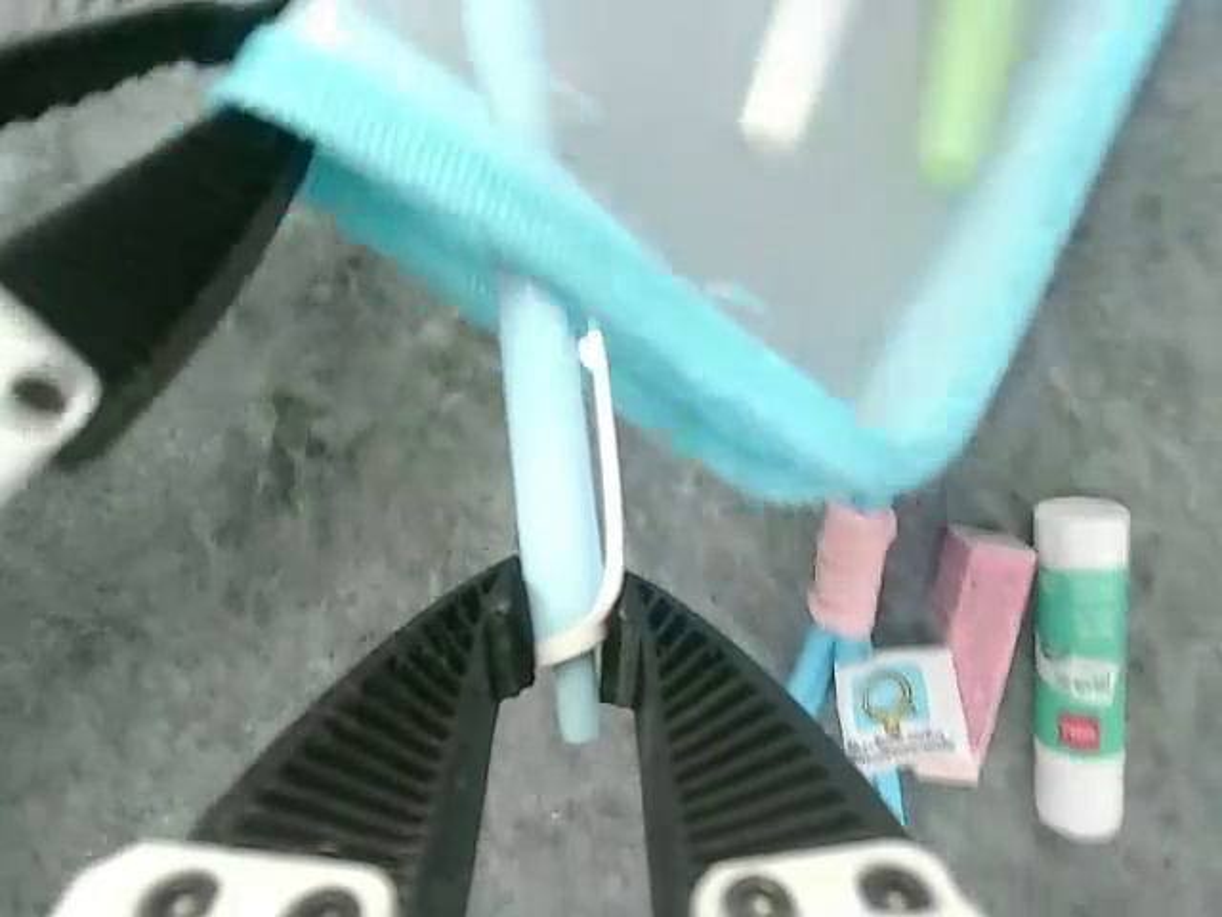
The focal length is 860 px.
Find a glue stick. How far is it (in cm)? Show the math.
Location: (1081, 660)
Edge pixels: (1081, 497), (1081, 839)
Size in pixels = 839 − 497 = 342 px
Physical size ≈ 8.4 cm
Distance from the camera = focal length × physical size / size in pixels = 860 × 8.4 / 342 = 21.1 cm
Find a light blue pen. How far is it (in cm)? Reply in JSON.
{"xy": [543, 442], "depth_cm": 12.4}
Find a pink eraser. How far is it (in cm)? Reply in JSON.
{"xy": [984, 642], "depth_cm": 20.1}
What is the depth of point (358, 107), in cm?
11.0
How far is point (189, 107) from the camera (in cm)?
18.4
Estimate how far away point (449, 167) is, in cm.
11.1
